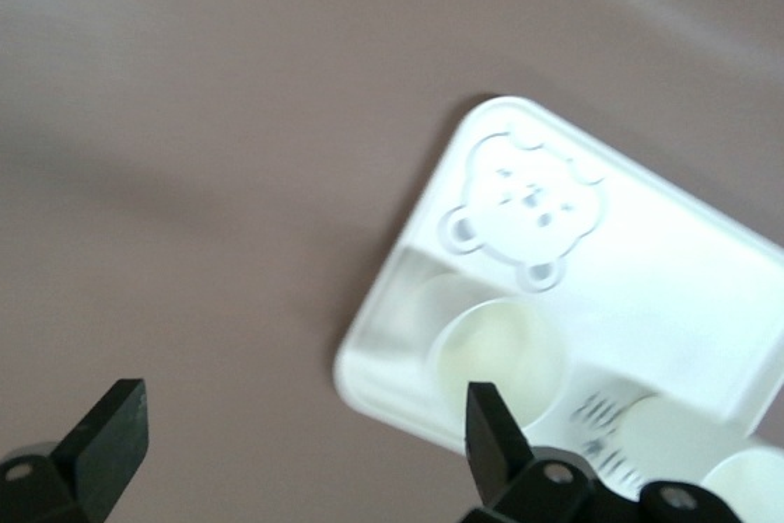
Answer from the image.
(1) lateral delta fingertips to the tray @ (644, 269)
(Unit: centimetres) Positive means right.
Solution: 22.0
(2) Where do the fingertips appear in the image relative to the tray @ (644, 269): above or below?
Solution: below
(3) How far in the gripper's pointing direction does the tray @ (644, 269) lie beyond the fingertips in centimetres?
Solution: 20.8
